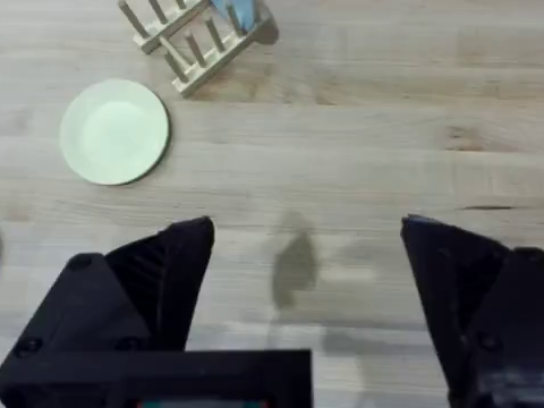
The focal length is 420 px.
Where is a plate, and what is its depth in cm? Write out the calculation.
Position in the image: (115, 124)
Edge pixels: (60, 132), (168, 132)
Apparent size = 168 - 60 = 108 px
True size ≈ 11.7 cm
Distance = focal length · true size / apparent size = 420 · 11.7 / 108 = 45.5 cm
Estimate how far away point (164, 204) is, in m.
0.427
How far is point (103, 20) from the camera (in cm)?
46.5
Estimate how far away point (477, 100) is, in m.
0.431
